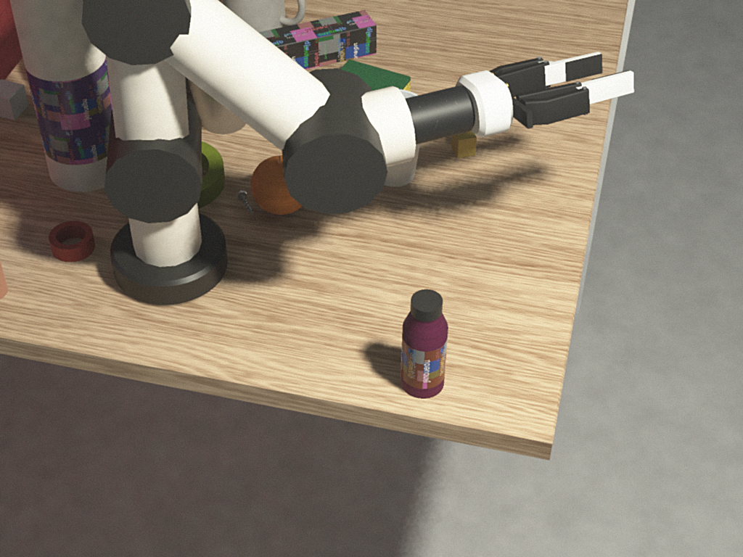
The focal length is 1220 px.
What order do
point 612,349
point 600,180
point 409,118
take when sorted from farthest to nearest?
point 612,349
point 600,180
point 409,118

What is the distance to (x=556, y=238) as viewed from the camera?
1.365 m

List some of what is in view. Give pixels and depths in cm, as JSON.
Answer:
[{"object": "block", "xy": [464, 144], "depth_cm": 145.3}, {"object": "box", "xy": [326, 39], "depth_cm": 157.9}]

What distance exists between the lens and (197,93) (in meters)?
1.455

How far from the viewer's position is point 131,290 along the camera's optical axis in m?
1.281

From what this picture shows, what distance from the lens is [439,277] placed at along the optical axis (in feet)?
4.329

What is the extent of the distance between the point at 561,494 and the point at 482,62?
0.788 metres

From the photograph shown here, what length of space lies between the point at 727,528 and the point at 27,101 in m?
1.275

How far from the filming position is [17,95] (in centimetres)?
150.7

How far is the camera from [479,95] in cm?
113.9

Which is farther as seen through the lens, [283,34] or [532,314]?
[283,34]

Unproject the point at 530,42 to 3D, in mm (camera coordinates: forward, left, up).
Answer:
(1649, -215, 319)

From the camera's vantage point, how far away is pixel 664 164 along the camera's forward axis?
266.2 cm

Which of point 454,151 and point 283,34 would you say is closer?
point 454,151

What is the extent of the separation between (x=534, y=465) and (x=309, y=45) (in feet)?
2.861

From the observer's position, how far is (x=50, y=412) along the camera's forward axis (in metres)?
2.150

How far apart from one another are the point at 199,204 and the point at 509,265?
361 mm

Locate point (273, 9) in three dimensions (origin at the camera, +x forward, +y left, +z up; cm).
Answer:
(161.6, 13.0, 35.6)
